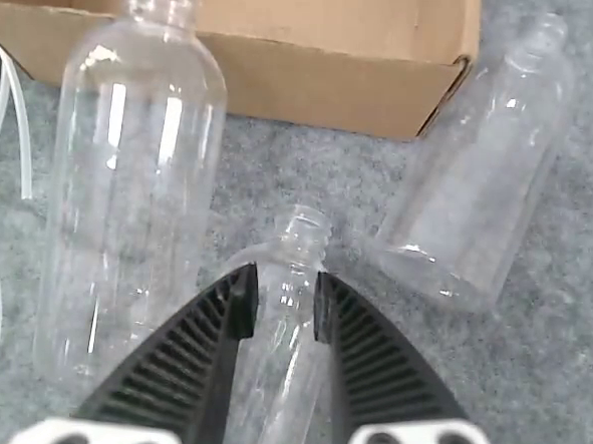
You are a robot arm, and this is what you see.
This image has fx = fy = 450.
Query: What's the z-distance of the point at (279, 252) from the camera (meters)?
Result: 0.154 m.
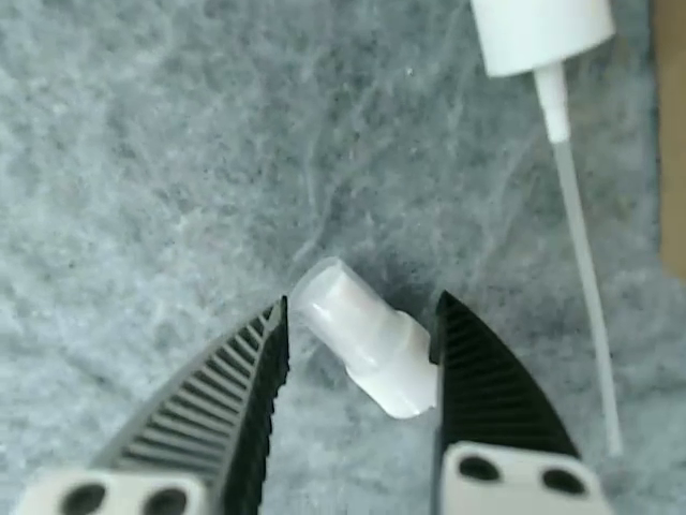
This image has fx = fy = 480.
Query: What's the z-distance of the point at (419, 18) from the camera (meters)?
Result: 0.099 m.
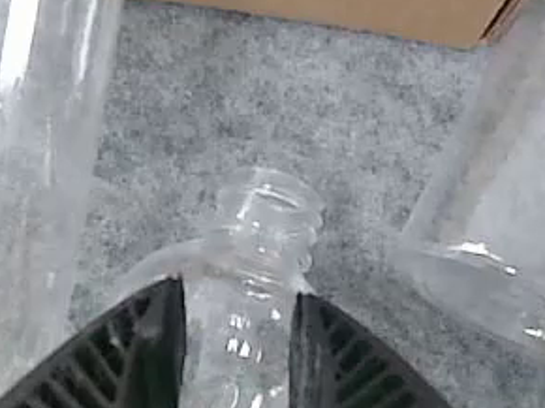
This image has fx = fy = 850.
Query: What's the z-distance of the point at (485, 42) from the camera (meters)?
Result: 0.172 m.
